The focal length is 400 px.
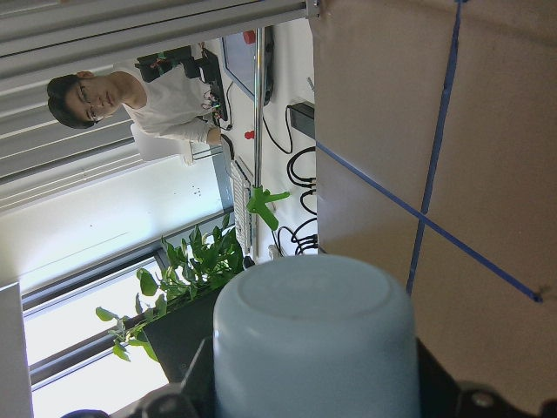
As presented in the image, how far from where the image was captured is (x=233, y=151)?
4.295ft

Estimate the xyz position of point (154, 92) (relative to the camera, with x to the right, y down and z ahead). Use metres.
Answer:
(-0.461, -0.426, 1.483)

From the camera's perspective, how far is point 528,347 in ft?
1.453

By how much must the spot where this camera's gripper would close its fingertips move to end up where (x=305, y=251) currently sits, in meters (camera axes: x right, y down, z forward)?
(0.049, 0.047, 0.840)

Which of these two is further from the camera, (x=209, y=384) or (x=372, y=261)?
(x=372, y=261)

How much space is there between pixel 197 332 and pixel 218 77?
0.702 meters

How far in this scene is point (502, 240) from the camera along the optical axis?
0.419 metres

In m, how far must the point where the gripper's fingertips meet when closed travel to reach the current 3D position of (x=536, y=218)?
0.317

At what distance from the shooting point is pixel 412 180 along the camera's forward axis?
0.505 meters

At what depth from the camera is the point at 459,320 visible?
52.8cm

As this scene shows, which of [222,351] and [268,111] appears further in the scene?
[268,111]

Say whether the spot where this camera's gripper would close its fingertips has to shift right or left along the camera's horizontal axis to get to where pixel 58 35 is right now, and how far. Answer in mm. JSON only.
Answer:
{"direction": "left", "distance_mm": 225}

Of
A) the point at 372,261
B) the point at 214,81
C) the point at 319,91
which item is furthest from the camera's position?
the point at 214,81

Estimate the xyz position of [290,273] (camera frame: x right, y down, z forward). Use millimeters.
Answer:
(3, 19, 120)

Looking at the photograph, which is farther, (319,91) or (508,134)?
(319,91)

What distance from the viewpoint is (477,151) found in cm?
40.5

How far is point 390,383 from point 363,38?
0.463 meters

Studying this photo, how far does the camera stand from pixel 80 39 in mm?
402

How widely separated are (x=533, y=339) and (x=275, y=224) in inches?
27.98

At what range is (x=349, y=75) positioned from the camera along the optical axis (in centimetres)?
53.3

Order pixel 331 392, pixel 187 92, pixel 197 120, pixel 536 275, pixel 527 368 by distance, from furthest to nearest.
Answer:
pixel 197 120
pixel 187 92
pixel 527 368
pixel 536 275
pixel 331 392

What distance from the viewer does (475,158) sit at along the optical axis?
0.409 meters

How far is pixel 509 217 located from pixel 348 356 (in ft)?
1.227

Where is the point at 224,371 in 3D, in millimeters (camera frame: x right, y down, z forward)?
(-14, 42, 105)

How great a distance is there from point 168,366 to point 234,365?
3.407 feet

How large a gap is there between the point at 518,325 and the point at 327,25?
42.8 centimetres

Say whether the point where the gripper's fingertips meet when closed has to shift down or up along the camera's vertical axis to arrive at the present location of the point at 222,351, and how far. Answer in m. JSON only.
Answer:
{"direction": "up", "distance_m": 0.020}
